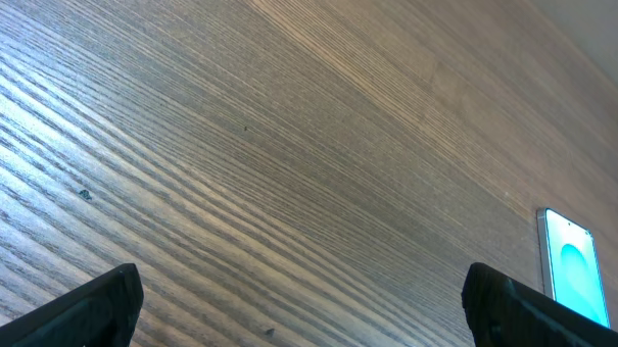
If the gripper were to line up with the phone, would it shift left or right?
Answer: Right
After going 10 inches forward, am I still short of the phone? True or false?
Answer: False
